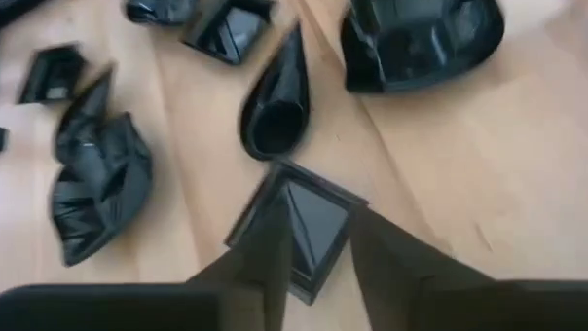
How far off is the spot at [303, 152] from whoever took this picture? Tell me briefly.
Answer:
About 0.207 meters from the camera.
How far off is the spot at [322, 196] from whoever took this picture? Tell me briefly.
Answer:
About 0.183 meters from the camera.
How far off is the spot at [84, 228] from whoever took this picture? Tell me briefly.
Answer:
About 0.214 meters from the camera.
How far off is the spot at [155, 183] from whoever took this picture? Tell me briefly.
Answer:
About 0.234 meters from the camera.
